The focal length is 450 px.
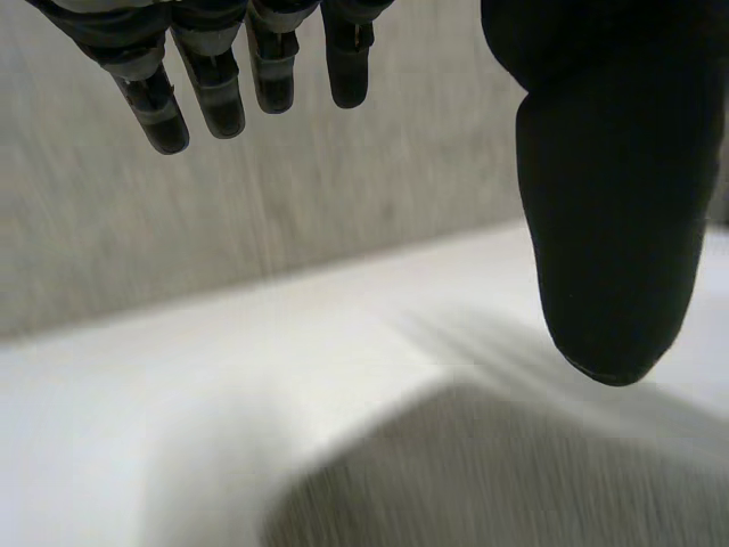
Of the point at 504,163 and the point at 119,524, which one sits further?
the point at 504,163

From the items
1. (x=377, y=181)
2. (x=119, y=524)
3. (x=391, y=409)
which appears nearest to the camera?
(x=119, y=524)

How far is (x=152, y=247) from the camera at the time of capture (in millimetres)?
614

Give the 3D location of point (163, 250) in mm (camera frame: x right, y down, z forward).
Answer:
(-281, -38, 620)

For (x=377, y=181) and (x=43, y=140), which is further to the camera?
(x=377, y=181)

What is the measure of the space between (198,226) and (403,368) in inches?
14.99

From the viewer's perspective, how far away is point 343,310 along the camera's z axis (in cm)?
55.6

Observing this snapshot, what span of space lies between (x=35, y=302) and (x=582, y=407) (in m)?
0.642

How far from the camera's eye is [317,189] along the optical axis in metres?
0.689

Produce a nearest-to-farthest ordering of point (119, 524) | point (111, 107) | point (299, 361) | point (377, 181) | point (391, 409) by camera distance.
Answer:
1. point (119, 524)
2. point (391, 409)
3. point (299, 361)
4. point (111, 107)
5. point (377, 181)

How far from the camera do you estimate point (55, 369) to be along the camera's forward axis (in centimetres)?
49.1

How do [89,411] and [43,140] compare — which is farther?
[43,140]

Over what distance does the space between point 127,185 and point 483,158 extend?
57.5 centimetres

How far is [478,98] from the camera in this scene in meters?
0.763

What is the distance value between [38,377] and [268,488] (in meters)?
0.343

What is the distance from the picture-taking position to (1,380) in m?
0.486

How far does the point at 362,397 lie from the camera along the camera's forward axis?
0.380 metres

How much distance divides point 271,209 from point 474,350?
381mm

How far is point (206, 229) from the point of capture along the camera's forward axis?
63.7cm

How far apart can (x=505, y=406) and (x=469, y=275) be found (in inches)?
11.66

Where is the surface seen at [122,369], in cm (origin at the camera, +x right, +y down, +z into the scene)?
(-26.0, 9.9, 47.6)

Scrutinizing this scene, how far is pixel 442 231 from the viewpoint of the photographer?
0.805 m

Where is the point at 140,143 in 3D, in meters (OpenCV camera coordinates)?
(-0.291, -0.174, 0.575)
